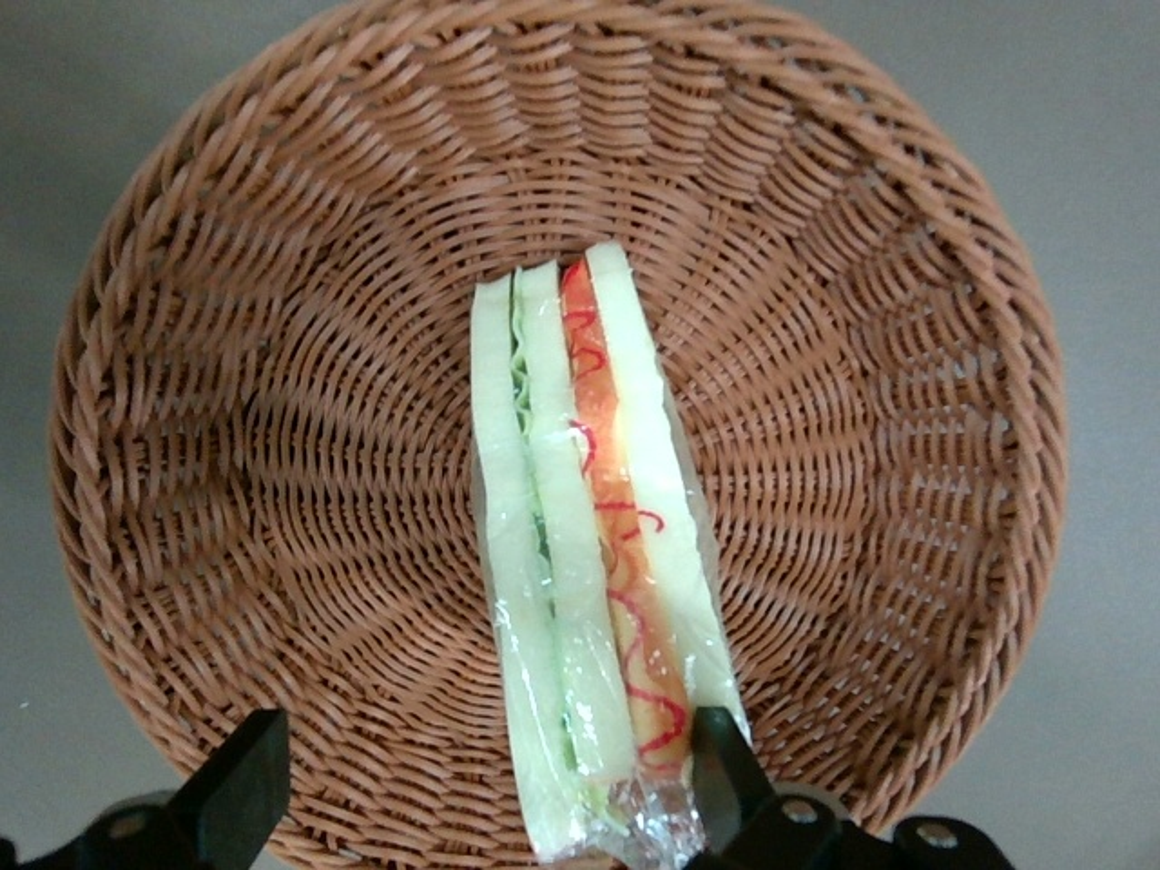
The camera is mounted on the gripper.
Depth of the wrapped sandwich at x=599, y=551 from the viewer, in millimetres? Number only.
158
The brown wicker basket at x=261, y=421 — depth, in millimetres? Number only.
238
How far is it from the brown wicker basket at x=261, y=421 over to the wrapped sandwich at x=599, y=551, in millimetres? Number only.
142
